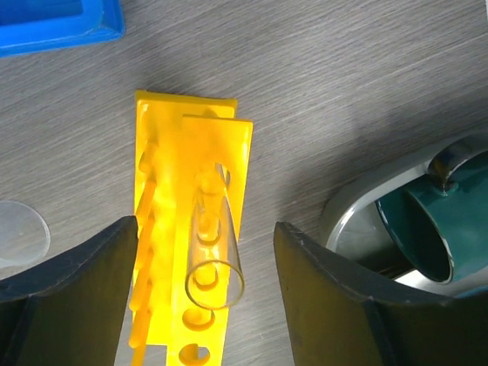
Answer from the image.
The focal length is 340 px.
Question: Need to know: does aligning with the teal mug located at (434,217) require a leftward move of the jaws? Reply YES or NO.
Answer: NO.

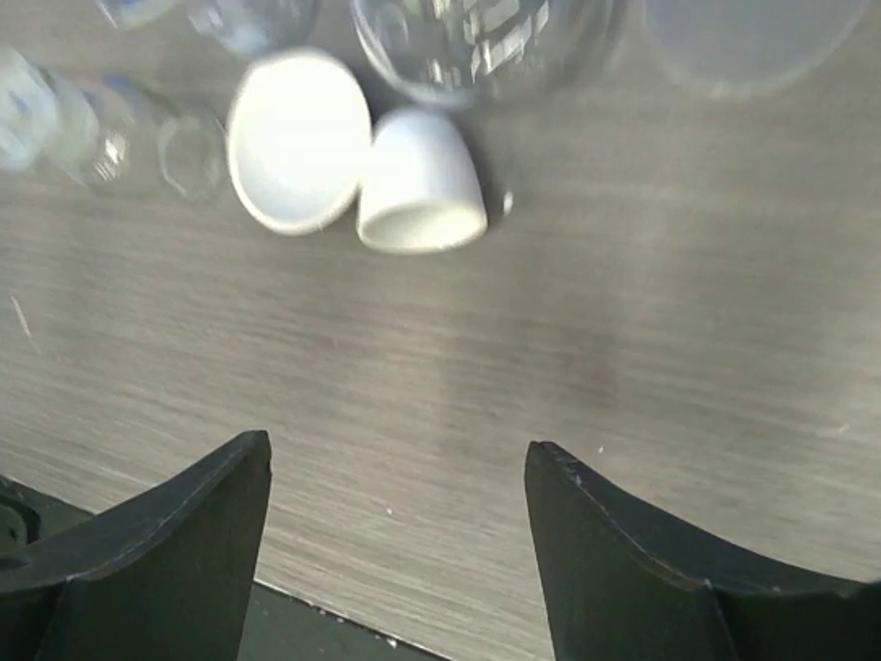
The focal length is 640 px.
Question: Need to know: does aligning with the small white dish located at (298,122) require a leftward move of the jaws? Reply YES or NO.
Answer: YES.

